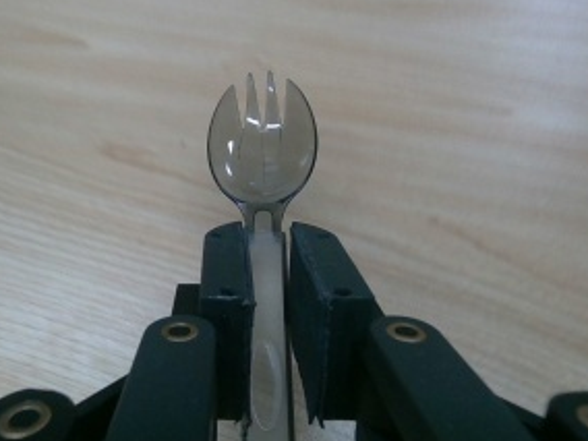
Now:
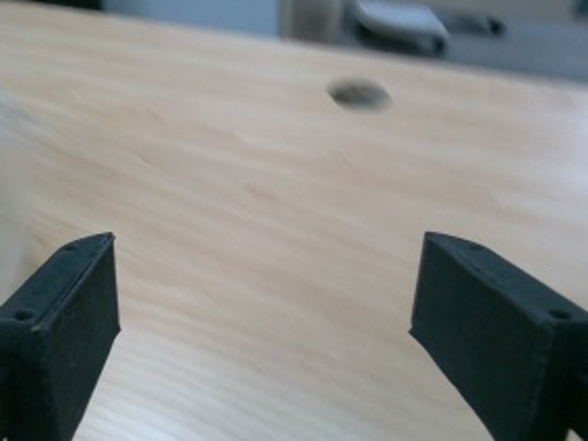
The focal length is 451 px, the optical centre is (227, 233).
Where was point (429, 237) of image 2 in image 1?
on the gripper
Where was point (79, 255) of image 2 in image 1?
on the gripper
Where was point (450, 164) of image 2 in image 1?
[439, 61]
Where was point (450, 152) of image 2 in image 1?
[436, 37]
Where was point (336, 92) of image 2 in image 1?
out of view
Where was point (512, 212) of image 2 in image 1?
[550, 144]
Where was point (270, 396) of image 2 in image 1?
out of view
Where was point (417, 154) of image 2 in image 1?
[383, 46]
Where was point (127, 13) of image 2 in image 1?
out of view
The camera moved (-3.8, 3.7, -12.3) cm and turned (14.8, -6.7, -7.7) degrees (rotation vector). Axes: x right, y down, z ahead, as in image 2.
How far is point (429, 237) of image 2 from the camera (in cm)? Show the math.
Same point in image 1: it moves with the camera, so can't triangulate
Depth ≈ 9.4 cm
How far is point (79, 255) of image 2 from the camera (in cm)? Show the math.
Same point in image 1: it moves with the camera, so can't triangulate
Depth ≈ 8.8 cm
